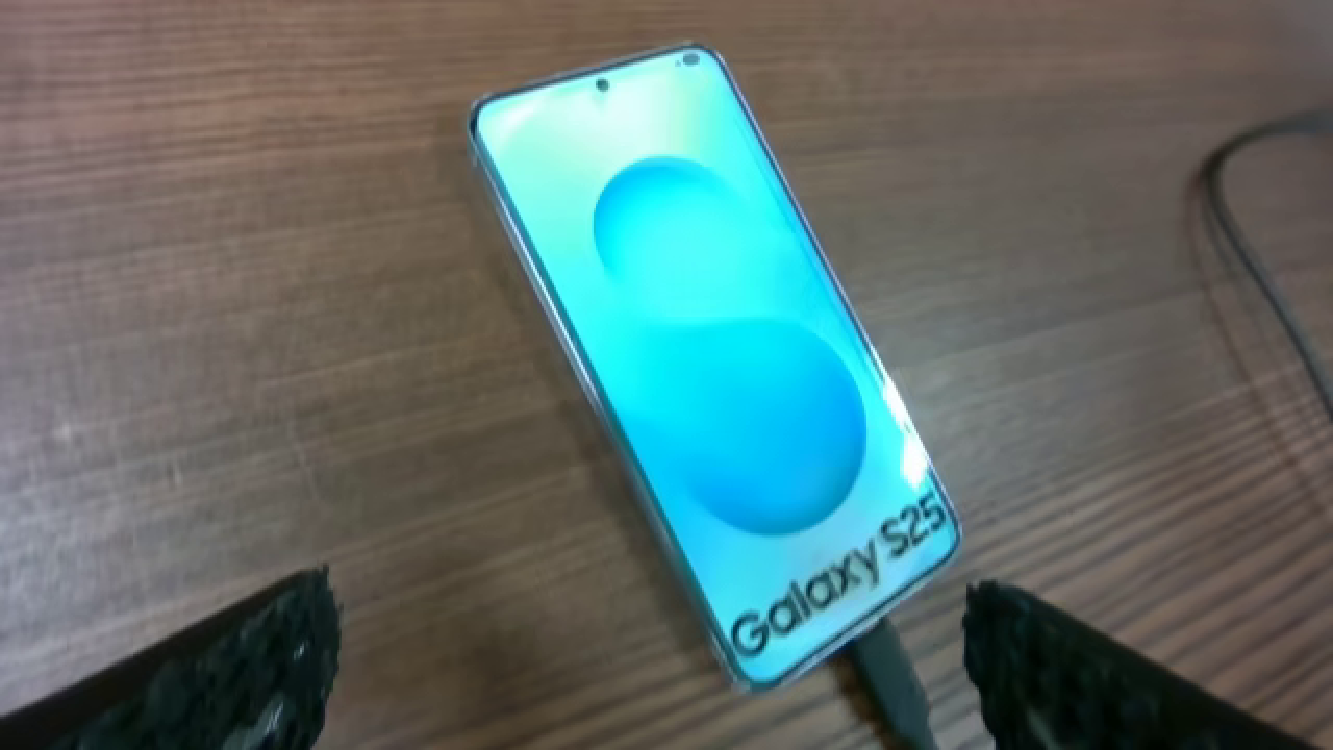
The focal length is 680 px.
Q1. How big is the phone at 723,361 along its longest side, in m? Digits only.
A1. 0.146

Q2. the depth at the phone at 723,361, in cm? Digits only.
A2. 15.7

